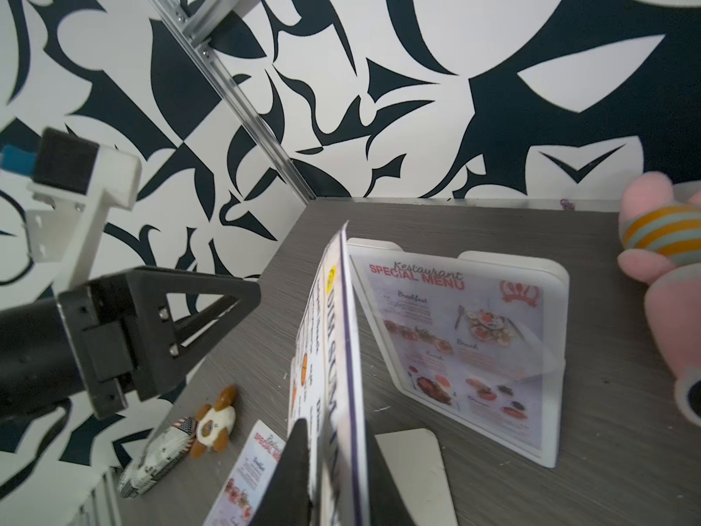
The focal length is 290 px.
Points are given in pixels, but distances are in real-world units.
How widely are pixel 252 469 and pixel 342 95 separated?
57.9 cm

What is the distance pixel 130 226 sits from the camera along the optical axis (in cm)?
55.9

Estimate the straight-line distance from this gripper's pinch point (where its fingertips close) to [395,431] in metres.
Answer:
0.305

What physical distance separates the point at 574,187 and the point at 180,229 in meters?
0.713

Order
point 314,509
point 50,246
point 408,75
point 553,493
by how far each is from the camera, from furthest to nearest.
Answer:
point 408,75, point 553,493, point 50,246, point 314,509

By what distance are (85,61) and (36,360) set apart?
563mm

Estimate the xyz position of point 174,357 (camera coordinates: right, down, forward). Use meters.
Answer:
(-0.105, 0.052, 0.171)

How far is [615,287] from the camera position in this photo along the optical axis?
0.335 meters

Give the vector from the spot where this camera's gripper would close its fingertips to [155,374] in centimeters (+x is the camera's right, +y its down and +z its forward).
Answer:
(-10.7, 0.7, 6.6)

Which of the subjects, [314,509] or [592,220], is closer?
[314,509]

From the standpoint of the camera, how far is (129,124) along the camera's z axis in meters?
0.533

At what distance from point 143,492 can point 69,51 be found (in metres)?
0.710

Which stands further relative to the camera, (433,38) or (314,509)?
(433,38)

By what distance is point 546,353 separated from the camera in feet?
0.639

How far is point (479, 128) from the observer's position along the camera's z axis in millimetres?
438

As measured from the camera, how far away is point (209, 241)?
2.205 feet

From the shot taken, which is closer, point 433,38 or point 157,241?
point 433,38

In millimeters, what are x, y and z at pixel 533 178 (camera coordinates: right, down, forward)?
(273, -118, 452)

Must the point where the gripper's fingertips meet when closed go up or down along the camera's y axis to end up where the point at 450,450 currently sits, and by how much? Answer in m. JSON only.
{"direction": "down", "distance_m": 0.138}

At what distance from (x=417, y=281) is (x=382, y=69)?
0.357 meters

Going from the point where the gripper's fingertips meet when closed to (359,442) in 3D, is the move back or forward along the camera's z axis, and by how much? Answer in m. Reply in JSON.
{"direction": "back", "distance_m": 0.025}

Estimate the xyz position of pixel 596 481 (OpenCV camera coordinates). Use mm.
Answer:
(210, 174, 258)

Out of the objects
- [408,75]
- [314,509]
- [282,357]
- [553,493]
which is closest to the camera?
[314,509]

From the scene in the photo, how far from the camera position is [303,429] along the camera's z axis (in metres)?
0.085

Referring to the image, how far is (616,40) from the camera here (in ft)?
0.985

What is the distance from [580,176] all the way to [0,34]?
0.846m

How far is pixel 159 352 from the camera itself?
0.163m
